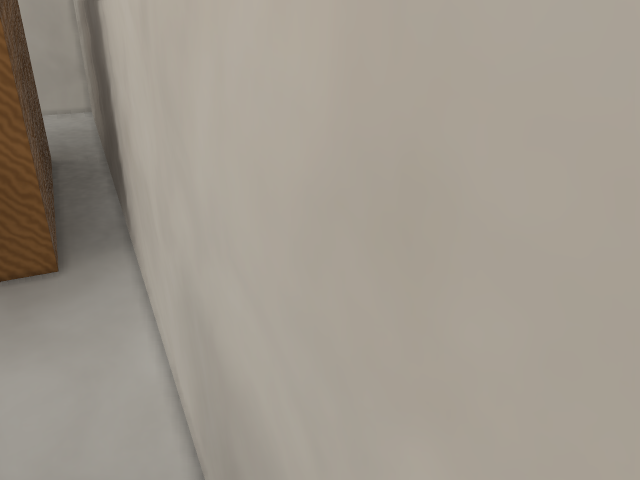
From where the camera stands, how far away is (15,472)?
1.222m

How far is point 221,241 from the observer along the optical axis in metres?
0.640

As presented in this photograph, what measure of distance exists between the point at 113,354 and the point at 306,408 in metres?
1.296

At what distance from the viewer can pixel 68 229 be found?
2236mm

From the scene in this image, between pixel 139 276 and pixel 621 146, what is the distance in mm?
1954

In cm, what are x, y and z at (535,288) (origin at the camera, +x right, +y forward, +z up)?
(7.6, 18.8, -1.7)

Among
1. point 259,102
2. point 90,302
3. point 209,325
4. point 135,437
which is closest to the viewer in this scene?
point 259,102

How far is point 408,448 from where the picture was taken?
296mm

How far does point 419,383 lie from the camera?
27.3 centimetres

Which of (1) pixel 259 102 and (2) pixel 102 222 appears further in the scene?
(2) pixel 102 222

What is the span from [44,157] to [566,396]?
2.569 metres

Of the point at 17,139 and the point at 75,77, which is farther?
the point at 75,77

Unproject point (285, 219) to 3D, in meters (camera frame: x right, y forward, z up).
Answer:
(-0.027, 0.417, 0.016)

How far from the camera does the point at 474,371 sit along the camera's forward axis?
0.229 metres

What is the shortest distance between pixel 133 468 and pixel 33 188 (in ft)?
3.389

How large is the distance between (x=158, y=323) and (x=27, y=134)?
74.5 cm

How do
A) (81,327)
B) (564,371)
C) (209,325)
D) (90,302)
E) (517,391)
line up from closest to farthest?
(564,371)
(517,391)
(209,325)
(81,327)
(90,302)

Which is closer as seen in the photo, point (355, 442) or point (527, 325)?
point (527, 325)

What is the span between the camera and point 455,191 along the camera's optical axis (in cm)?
22.0

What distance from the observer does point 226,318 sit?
691 mm

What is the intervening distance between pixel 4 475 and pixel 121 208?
4.610ft

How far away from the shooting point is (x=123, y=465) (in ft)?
4.103

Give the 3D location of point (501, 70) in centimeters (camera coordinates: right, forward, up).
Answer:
(6.3, 18.6, 5.9)
